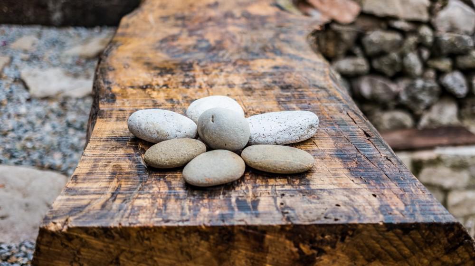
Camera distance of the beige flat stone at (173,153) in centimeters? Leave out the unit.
77.1

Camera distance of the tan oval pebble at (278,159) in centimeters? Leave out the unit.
76.3

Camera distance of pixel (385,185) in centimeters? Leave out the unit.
74.6

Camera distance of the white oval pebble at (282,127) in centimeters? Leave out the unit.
83.8

